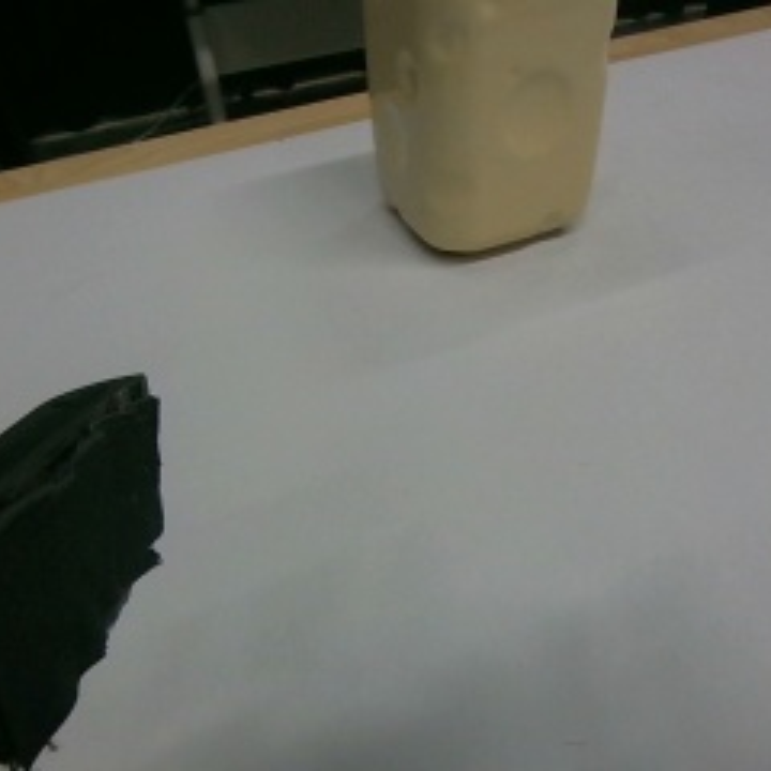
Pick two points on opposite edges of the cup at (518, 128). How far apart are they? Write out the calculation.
True size ≈ 9.7 cm
Opposite edges: (374, 128), (599, 128)
Size in the image = 599 - 374 = 225 px
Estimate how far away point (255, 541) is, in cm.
20.5
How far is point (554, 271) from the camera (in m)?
0.30
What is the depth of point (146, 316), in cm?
29.1
